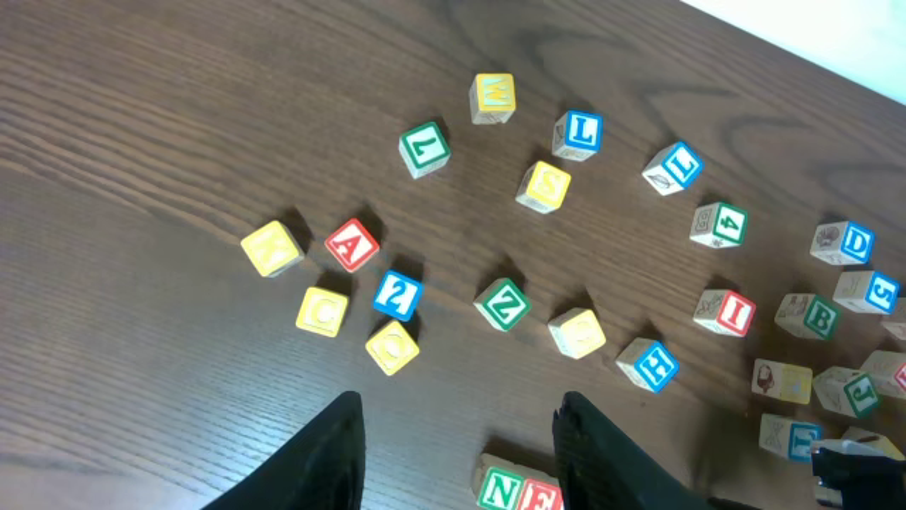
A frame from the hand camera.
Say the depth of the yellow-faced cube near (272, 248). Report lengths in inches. Relative to the camera, the yellow-faced cube near (272, 248) sits at a depth of 12.8 inches.
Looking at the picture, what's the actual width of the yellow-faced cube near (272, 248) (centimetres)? A gripper closing on the yellow-faced cube near (272, 248) needs an opening of about 3.2 centimetres.
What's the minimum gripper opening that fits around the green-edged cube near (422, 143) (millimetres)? The real width of the green-edged cube near (422, 143) is roughly 35 millimetres.
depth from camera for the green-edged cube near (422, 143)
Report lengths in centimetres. The range from the camera to the green-edged cube near (422, 143) is 35.0 centimetres.
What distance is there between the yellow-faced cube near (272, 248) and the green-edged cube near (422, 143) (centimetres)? The distance of the yellow-faced cube near (272, 248) from the green-edged cube near (422, 143) is about 13.4 centimetres.
